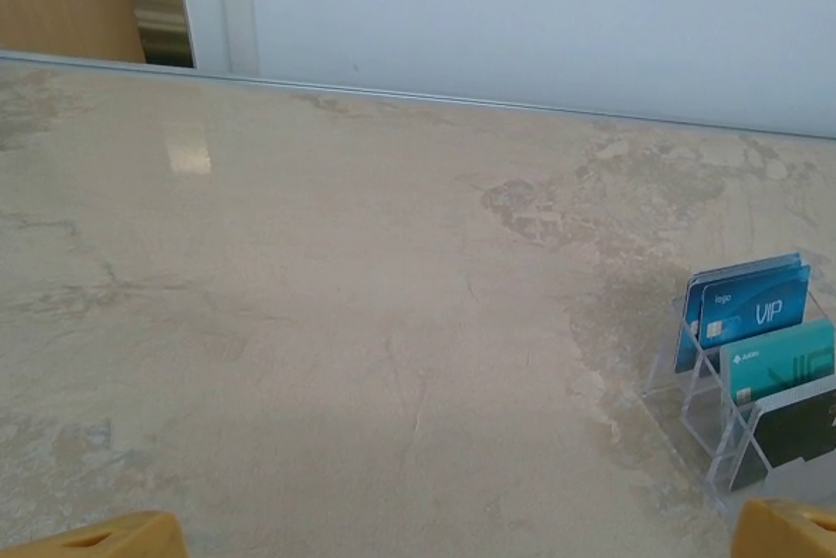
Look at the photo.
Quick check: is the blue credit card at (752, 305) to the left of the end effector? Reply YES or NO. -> NO
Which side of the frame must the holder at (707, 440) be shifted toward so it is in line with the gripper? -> Left
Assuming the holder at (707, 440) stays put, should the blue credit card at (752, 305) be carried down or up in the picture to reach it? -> Down
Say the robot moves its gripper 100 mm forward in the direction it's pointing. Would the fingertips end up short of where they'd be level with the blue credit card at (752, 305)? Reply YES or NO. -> YES
